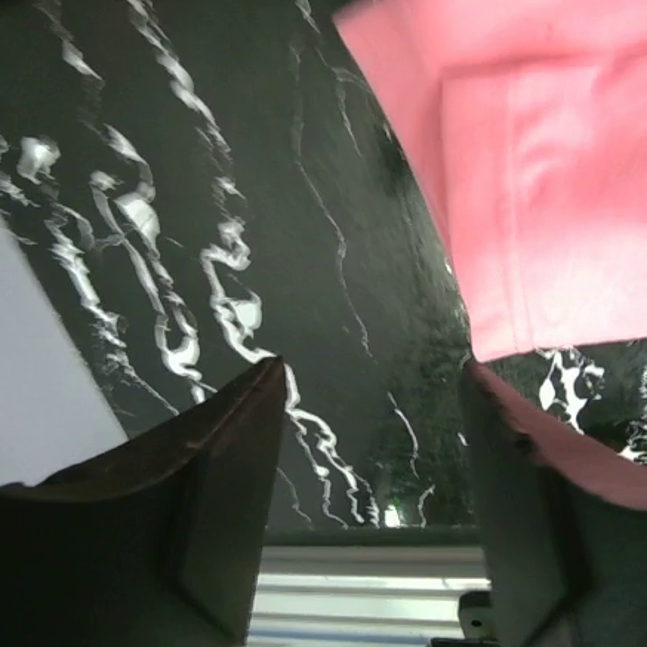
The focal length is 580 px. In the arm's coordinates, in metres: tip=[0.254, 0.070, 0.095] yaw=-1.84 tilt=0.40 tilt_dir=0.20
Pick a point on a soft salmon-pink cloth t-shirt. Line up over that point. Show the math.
Soft salmon-pink cloth t-shirt: pixel (619, 110)
Spot straight below the gripper: (419, 235)
Offset right in the image ≈ 0.061 m
Offset up in the image ≈ 0.055 m
Image right, in the arm's axes = (cos(yaw), sin(yaw)) = (cos(-1.84), sin(-1.84)) = (-0.266, -0.964)
Image up, in the arm's axes = (-sin(yaw), cos(yaw)) = (0.964, -0.266)
Move = offset right × image right + offset up × image up = 0.061 × (-0.266, -0.964) + 0.055 × (0.964, -0.266) = (0.037, -0.073) m
New position = tip + move = (0.254, 0.070) + (0.037, -0.073) = (0.291, -0.003) m
Length of the move = √(0.037² + (-0.073)²) = 0.082 m
Lined up already (within 0.02 m)? 0.082 ≥ 0.02, so no
